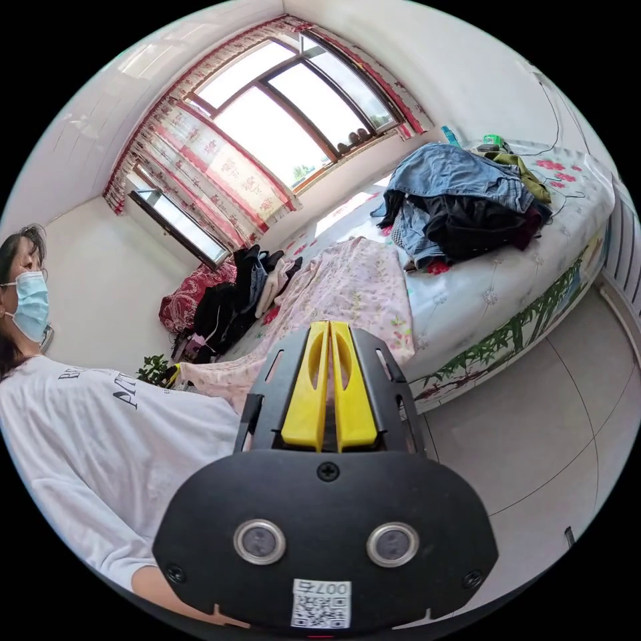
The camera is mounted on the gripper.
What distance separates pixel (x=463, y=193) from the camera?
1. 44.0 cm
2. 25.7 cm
1
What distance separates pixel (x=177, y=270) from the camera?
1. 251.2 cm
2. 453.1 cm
1
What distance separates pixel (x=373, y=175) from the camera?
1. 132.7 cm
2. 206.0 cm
2
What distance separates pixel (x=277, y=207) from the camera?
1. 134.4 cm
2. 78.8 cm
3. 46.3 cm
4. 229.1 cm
4
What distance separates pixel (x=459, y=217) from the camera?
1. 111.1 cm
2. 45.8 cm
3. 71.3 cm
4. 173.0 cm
2
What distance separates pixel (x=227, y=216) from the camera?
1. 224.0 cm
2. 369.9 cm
1
